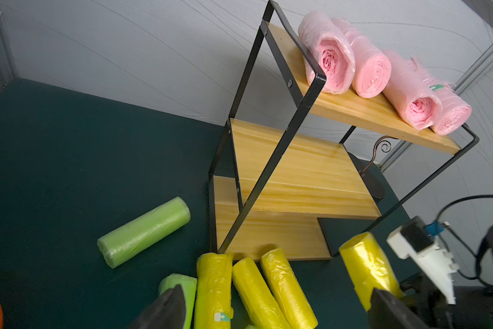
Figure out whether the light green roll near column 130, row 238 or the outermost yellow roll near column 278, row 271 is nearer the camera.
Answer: The light green roll is closest.
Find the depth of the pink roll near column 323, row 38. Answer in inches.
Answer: 8.6 inches from the camera.
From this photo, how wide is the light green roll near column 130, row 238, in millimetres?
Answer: 48 millimetres or so.
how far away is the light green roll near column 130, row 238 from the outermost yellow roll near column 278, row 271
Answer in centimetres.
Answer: approx 24.8 centimetres
